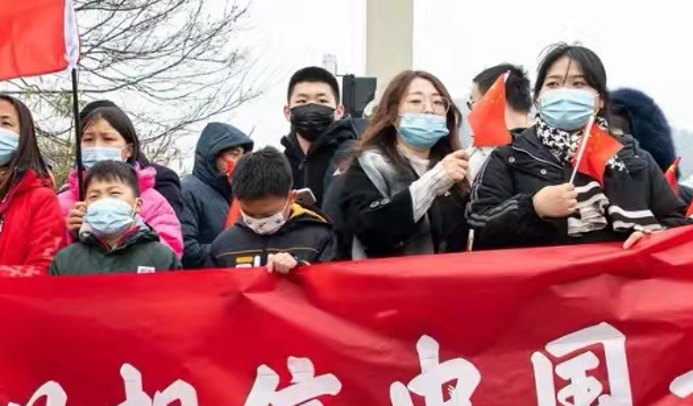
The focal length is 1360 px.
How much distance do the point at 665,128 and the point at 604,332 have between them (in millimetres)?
2479

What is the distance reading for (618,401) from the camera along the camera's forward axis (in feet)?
14.0

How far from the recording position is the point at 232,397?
14.0 feet

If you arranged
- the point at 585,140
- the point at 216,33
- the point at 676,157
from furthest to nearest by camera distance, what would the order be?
the point at 216,33 > the point at 676,157 > the point at 585,140

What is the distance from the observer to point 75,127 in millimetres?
4347

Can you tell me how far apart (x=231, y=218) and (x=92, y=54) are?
6.73 meters

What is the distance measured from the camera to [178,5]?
1233 cm

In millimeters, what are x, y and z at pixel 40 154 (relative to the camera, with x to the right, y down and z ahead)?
(-1195, -188, 5235)

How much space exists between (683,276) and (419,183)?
2.83 ft

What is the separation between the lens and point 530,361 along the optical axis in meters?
4.27

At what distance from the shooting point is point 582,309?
4249 mm

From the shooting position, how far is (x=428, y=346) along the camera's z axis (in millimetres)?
4267

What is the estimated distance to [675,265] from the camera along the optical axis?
4.28 m

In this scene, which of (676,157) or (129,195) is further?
(676,157)

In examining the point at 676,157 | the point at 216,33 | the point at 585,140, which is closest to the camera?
the point at 585,140

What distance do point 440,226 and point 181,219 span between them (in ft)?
5.82

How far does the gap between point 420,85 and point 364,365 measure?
3.37 ft

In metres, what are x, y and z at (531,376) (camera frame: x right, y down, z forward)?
(0.57, 0.54, 4.27)

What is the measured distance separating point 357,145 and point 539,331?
0.91 m

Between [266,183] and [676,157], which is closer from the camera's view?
[266,183]

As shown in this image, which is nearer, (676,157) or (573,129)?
(573,129)

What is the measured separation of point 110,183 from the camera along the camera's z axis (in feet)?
15.7

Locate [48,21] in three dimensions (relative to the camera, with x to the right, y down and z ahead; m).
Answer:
(-0.96, -0.59, 4.33)
